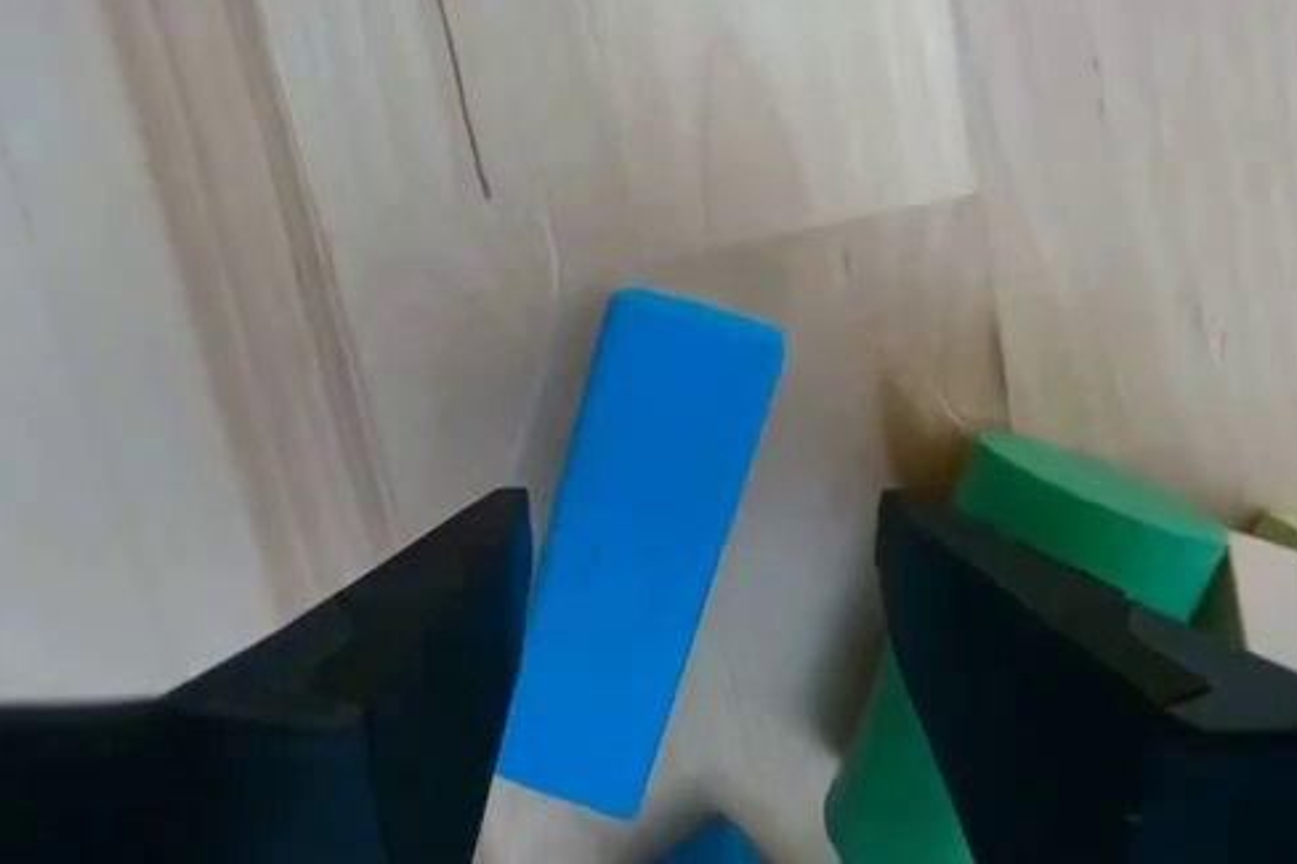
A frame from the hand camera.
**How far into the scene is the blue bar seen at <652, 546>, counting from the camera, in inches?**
about 4.7 inches

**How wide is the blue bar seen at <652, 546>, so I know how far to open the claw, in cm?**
about 2.4 centimetres

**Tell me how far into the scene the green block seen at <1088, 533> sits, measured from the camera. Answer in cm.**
about 10.2 centimetres

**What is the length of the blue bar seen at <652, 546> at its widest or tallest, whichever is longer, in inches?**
about 3.0 inches

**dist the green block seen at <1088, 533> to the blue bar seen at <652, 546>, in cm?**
about 5.4 centimetres

